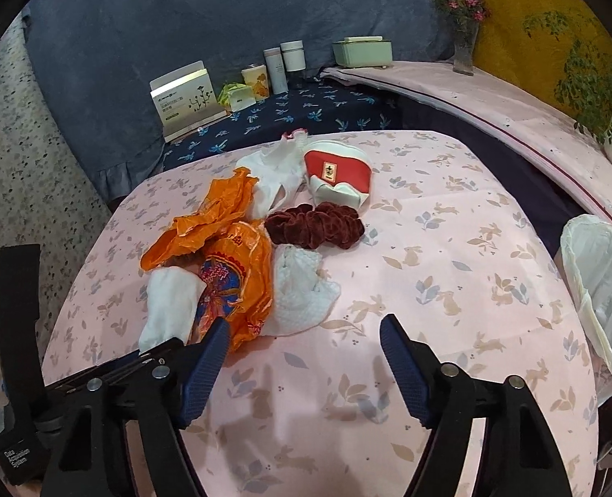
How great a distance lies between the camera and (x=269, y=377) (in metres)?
0.168

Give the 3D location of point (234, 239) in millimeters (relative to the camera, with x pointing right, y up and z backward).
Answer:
(-59, 7, -203)

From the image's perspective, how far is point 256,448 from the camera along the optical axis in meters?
0.131

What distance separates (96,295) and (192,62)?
2.717ft

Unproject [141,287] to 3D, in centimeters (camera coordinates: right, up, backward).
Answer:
(-19.3, -4.4, -24.9)

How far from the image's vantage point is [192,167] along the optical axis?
1.444 ft

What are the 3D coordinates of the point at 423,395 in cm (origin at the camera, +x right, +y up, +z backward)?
(3.6, -4.5, -6.2)

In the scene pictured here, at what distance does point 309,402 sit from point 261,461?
0.057 meters

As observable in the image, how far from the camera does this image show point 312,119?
60.9 centimetres

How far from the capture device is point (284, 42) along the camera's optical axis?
0.702 meters

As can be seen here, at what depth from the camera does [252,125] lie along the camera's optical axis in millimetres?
608

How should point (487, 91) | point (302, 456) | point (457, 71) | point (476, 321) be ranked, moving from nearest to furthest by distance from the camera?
point (302, 456)
point (476, 321)
point (487, 91)
point (457, 71)

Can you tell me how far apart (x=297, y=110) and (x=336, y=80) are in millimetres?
344

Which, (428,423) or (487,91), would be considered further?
(487,91)

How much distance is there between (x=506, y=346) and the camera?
142 mm

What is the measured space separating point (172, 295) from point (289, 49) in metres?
0.939

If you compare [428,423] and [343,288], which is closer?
[428,423]

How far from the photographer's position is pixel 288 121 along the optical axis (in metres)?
0.586

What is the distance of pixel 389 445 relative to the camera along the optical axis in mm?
120

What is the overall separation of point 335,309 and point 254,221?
11.3 centimetres

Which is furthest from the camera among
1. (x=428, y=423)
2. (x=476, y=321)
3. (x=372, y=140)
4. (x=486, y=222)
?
(x=372, y=140)

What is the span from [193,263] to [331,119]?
23.04 inches

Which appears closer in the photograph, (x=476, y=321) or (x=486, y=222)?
(x=476, y=321)
